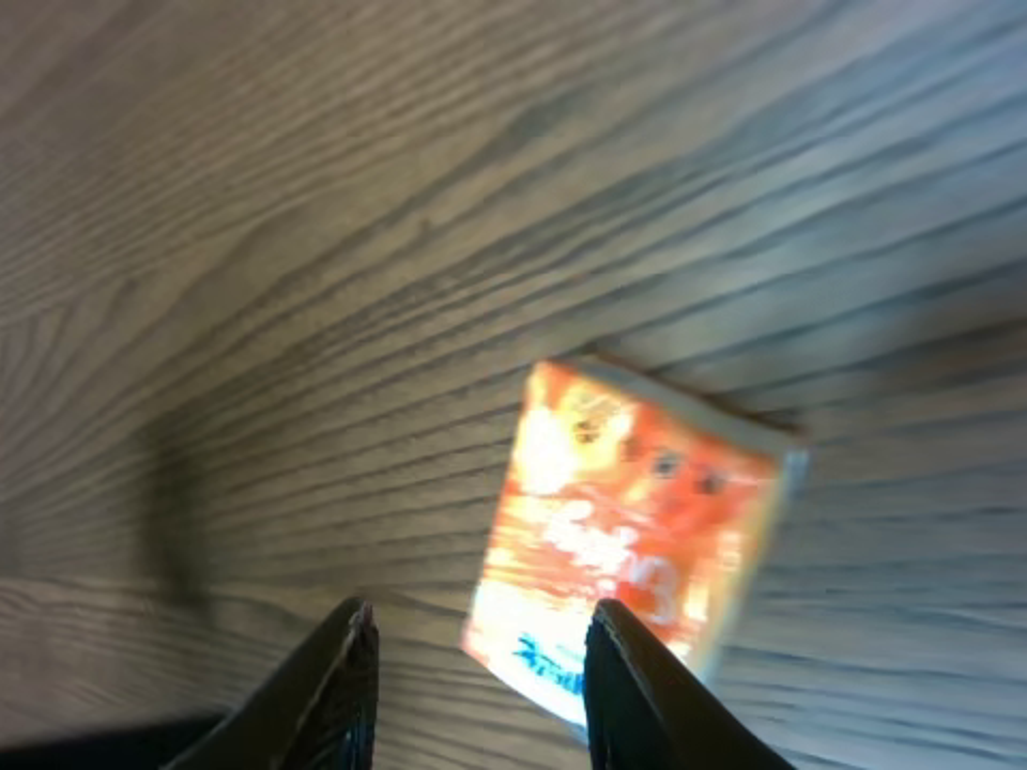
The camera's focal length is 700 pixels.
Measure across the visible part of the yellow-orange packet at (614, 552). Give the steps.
True span ≈ 7.9 cm
Endpoints: (551, 711), (678, 391)
Span in the image = sqrt((678 - 551)^2 + (711 - 391)^2) = 344 px
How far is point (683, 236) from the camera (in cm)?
14.8
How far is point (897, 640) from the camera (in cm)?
13.6
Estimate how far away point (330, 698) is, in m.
0.070
